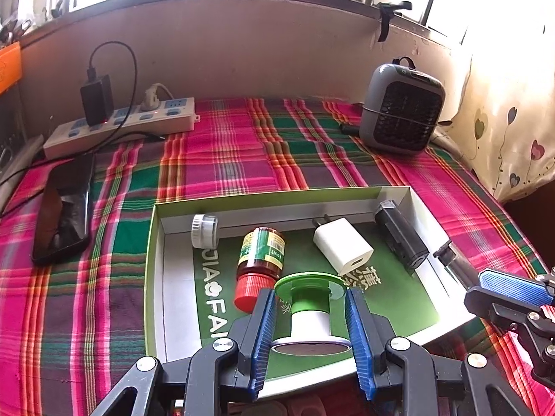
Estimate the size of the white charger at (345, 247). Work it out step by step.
Physical size ~ 4.4 cm
Edges: (327, 222), (358, 266)
Apparent size = sqrt((358 - 327)**2 + (266 - 222)**2) = 54 px
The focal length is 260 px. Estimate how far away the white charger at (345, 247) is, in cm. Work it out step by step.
Depth = focal length * physical size / apparent size = 260 * 4.4 / 54 = 21.2 cm
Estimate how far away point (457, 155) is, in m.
0.449
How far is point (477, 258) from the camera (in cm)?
25.6
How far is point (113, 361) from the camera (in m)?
0.122
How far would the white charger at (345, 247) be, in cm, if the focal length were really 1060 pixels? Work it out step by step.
Depth = focal length * physical size / apparent size = 1060 * 4.4 / 54 = 86.4 cm
